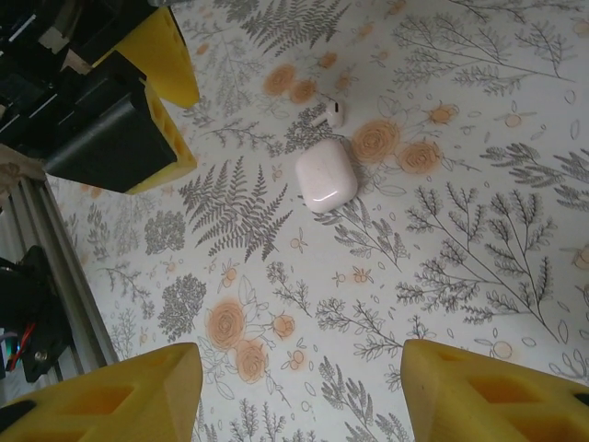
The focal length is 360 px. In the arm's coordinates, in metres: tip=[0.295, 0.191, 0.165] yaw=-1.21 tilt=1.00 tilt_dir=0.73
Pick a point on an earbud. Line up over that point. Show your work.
Earbud: at (330, 112)
Spot straight below the gripper: (423, 379)
Gap right in the image ≈ -0.039 m
Gap up in the image ≈ 0.210 m
Image right, in the arm's axes = (cos(yaw), sin(yaw)) = (cos(-1.21), sin(-1.21)) = (0.353, -0.936)
Image up, in the arm's axes = (-sin(yaw), cos(yaw)) = (0.936, 0.353)
Move = gap right × image right + gap up × image up = -0.039 × (0.353, -0.936) + 0.210 × (0.936, 0.353) = (0.183, 0.111) m
New position = tip + move = (0.295, 0.191) + (0.183, 0.111) = (0.478, 0.302) m
Distance to move = √(0.183² + 0.111²) = 0.214 m
Lined up to begin with (within 0.02 m)? 0.214 ≥ 0.02, so no
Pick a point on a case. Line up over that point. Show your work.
Case: at (327, 175)
Spot straight below the gripper: (423, 379)
Gap right in the image ≈ -0.044 m
Gap up in the image ≈ 0.145 m
Image right, in the arm's axes = (cos(yaw), sin(yaw)) = (cos(-1.21), sin(-1.21)) = (0.353, -0.936)
Image up, in the arm's axes = (-sin(yaw), cos(yaw)) = (0.936, 0.353)
Move = gap right × image right + gap up × image up = -0.044 × (0.353, -0.936) + 0.145 × (0.936, 0.353) = (0.120, 0.092) m
New position = tip + move = (0.295, 0.191) + (0.120, 0.092) = (0.415, 0.283) m
Distance to move = √(0.120² + 0.092²) = 0.151 m
Lined up to begin with (within 0.02 m)? 0.151 ≥ 0.02, so no
